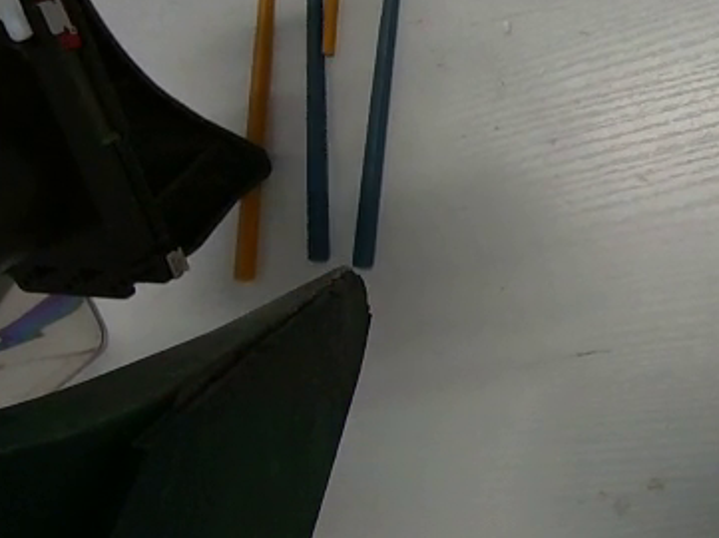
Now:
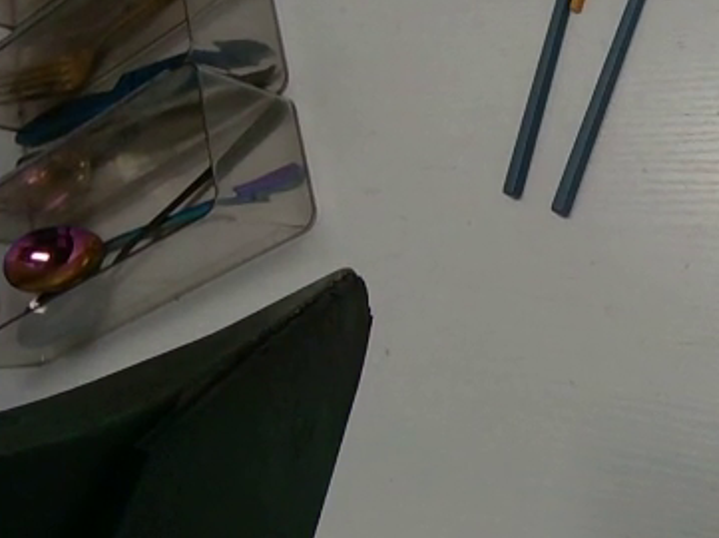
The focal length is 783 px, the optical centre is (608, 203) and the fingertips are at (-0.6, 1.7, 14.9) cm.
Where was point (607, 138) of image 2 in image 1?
[392, 179]
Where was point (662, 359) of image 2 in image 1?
[502, 388]
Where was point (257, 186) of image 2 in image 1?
[24, 323]
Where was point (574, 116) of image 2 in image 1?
[355, 164]
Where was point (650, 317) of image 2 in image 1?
[480, 349]
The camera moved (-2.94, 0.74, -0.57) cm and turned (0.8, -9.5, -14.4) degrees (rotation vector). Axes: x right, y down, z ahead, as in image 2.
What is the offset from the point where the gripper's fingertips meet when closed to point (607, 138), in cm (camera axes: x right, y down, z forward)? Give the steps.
Match in image 1: (392, 179)
Lens distortion: small
Without the rotation = (392, 179) rotated by (-0.8, 9.5, 14.4) degrees = (536, 155)
Disparity in x = 536 − 607 = -71 px
Pixels from centre = 536 − 608 = -72 px
Depth = (focal length × move right − pixels from centre × move ahead) ÷ disparity = (783 × (-2.94) − (-72) × (-0.57)) ÷ (-71) = (-2302.02 − 41.04) ÷ (-71) = -2343.06 ÷ (-71) = 33.0 cm
Right of the camera = (x − centre x) × depth ÷ focal length = (607 − 608) × 33.0 ÷ 783 = 0.0 cm
Down from the camera = (y − centre y) × depth ÷ focal length = (138 − 203) × 33.0 ÷ 783 = -2.7 cm
Offset = (right, down, depth) − fingertips = (0.0, -2.7, 33.0) − (-0.6, 1.7, 14.9) = (0.6, -4.4, 18.1) cm
If I closed now, would that point be between the fingertips? no
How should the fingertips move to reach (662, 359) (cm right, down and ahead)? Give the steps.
Match in image 1: (502, 388)
Lens distortion: small
Without the rotation = (502, 388) rotated by (-0.8, 9.5, 14.4) degrees = (587, 381)
Disparity in x = 587 − 662 = -75 px
Pixels from centre = 587 − 608 = -21 px
Depth = (focal length × move right − pixels from centre × move ahead) ÷ disparity = (783 × (-2.94) − (-21) × (-0.57)) ÷ (-75) = (-2302.02 − 11.97) ÷ (-75) = -2313.99 ÷ (-75) = 30.9 cm
Right of the camera = (x − centre x) × depth ÷ focal length = (662 − 608) × 30.9 ÷ 783 = 2.1 cm
Down from the camera = (y − centre y) × depth ÷ focal length = (359 − 203) × 30.9 ÷ 783 = 6.2 cm
Offset = (right, down, depth) − fingertips = (2.1, 6.2, 30.9) − (-0.6, 1.7, 14.9) = (2.7, 4.5, 16.0) cm
If I closed now, would that point be between the fingertips? no
